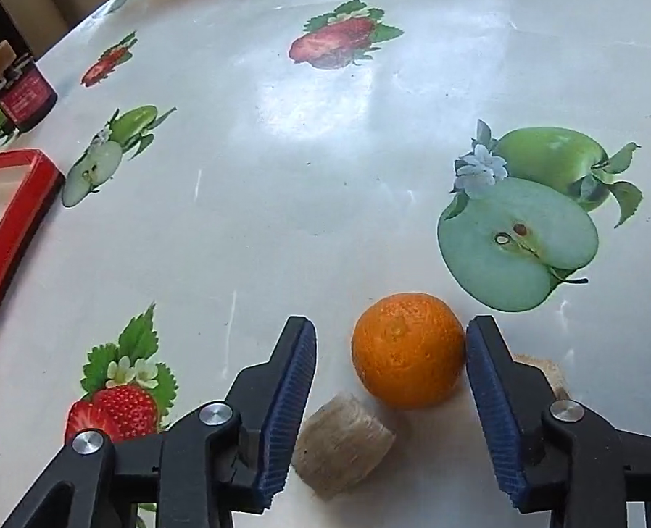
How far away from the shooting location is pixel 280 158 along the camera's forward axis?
0.705 ft

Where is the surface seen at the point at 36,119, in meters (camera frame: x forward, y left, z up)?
(0.369, 0.301, 0.134)

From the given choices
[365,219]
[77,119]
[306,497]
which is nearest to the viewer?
[306,497]

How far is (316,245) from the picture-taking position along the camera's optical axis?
18.0 centimetres

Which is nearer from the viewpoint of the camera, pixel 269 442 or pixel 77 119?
pixel 269 442

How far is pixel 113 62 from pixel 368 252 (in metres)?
0.365

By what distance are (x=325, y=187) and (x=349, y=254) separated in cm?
3.8

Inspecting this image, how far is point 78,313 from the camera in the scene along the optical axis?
206 mm

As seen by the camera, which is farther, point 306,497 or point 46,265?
point 46,265

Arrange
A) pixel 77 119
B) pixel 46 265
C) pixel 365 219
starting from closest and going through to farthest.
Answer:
pixel 365 219 → pixel 46 265 → pixel 77 119

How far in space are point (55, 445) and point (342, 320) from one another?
15.1 centimetres

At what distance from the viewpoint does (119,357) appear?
18.3 cm

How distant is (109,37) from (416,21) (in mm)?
386

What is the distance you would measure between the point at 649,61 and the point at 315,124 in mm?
188

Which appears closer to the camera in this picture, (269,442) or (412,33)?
(269,442)

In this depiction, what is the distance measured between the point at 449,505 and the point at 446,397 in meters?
0.035

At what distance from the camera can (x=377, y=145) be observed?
0.199 meters

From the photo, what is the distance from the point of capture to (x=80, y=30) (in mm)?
457

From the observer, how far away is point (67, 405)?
0.179m

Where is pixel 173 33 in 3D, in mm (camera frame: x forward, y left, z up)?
(360, 149, 208)

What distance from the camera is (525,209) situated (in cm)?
15.8

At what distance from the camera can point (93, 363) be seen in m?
0.186

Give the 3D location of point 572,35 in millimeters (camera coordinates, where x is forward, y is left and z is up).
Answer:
(201, -139, 130)
